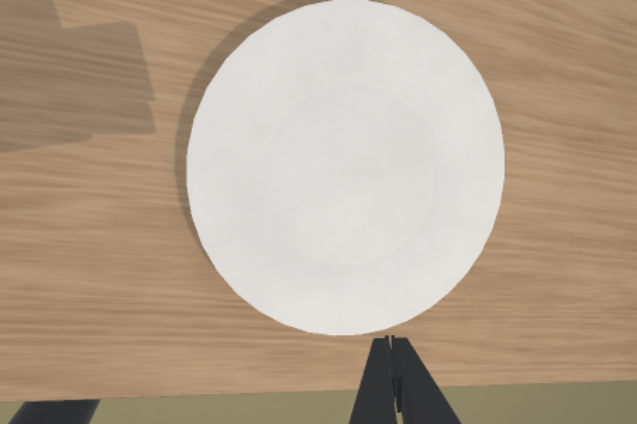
1. how far is the plate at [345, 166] off the gripper centerline, left or right, in centimetres? No need to be exact. Number only. Use signs: + is right.
-1
2. Is the surface at [469, 316] located on the left relative to the gripper in this image?
no
3. Forward distance along the tool axis, fingertips to the plate, in centimetres? No need to be exact. Number only.
22
4. From the fingertips, how far forward (along the gripper axis) is the surface at [469, 316], in centimetres? No need to be exact. Number only.
23
5. Q: how far are the fingertips from the surface at [441, 231], in centimetres? No need to be exact. Number only.
24
6. Compute the distance along the gripper's forward axis from the finger tips to the surface at [120, 196]. I need it in centimetres. No need to be exact. Number only.
18
